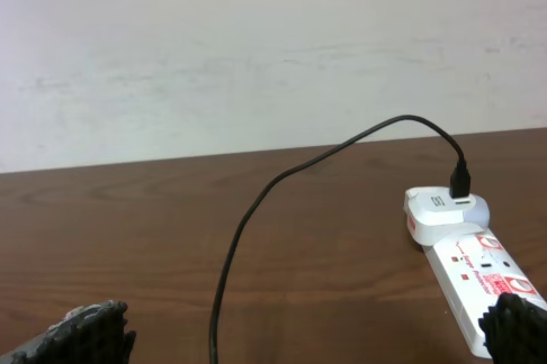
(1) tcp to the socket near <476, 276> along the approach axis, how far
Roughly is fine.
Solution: 17 centimeters
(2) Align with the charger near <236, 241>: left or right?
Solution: left
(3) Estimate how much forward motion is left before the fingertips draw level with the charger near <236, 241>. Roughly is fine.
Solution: 28 centimeters
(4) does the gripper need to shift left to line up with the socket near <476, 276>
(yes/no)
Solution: no
